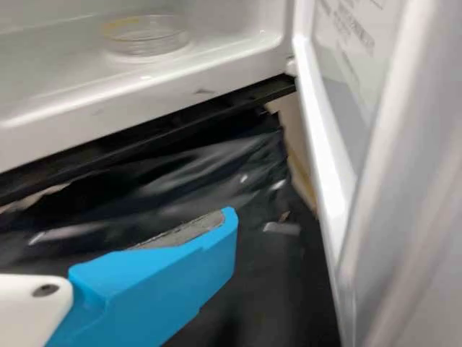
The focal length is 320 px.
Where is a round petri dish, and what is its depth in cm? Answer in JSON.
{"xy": [172, 36], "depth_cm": 41.7}
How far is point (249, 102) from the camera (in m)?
0.324
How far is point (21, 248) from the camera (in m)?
0.273
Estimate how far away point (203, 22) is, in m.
0.437
